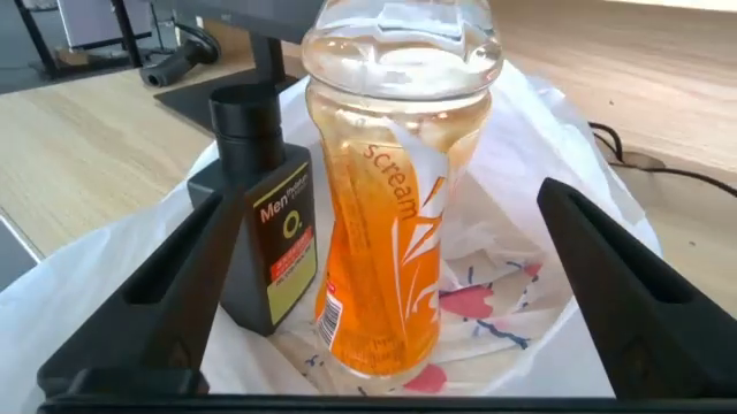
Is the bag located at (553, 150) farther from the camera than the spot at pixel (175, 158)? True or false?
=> false
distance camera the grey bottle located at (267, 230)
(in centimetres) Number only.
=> 18.2
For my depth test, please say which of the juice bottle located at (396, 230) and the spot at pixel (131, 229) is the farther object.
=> spot at pixel (131, 229)
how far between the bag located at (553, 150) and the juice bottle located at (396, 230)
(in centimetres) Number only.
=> 13.2
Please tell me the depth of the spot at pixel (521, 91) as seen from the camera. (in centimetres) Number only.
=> 21.4
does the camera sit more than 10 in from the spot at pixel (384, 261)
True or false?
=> false
